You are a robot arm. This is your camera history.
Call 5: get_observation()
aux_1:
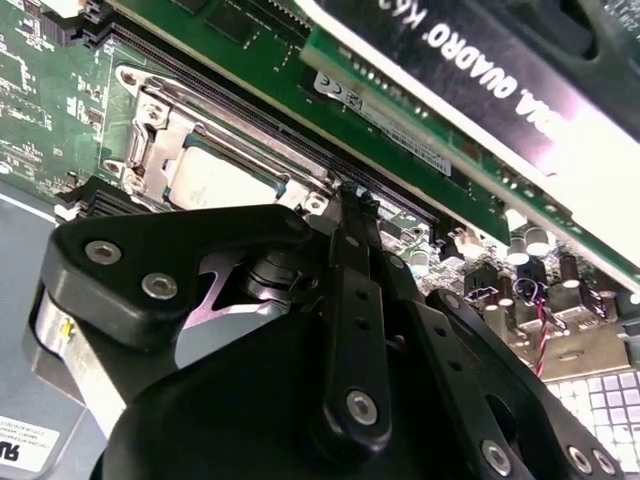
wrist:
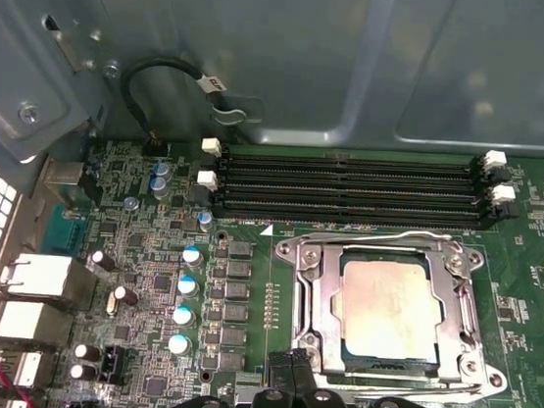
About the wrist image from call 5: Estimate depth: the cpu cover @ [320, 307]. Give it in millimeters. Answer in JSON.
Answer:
{"answer_mm": 175}
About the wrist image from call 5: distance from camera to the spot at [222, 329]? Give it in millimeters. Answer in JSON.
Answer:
{"answer_mm": 171}
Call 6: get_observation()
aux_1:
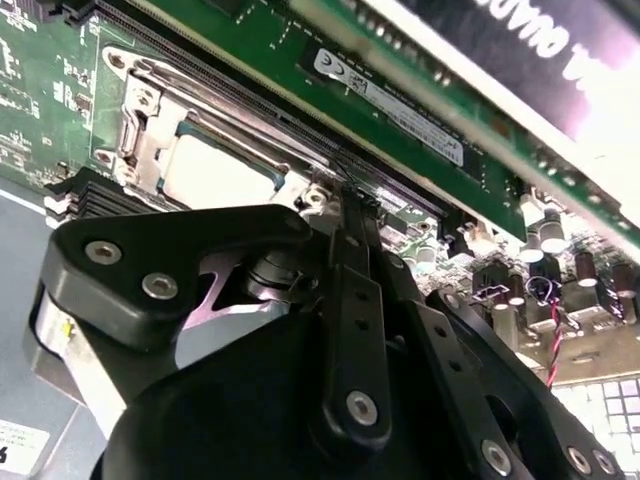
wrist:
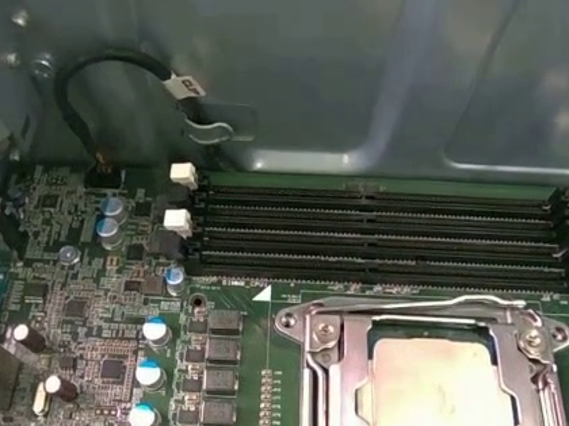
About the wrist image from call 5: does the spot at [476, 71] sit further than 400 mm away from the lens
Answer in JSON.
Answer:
{"answer": false}
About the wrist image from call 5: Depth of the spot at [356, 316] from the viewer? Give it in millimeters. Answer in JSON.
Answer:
{"answer_mm": 172}
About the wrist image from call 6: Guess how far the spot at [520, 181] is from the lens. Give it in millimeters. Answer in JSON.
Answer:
{"answer_mm": 218}
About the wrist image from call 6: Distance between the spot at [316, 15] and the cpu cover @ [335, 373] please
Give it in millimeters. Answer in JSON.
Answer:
{"answer_mm": 109}
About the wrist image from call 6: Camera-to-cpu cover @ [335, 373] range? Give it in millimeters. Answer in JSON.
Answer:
{"answer_mm": 171}
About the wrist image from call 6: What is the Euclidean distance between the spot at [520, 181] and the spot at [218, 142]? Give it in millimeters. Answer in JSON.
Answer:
{"answer_mm": 120}
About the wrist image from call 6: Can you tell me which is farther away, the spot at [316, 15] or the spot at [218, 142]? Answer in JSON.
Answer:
{"answer": "spot at [218, 142]"}
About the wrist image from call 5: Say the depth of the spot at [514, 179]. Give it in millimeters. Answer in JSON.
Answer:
{"answer_mm": 214}
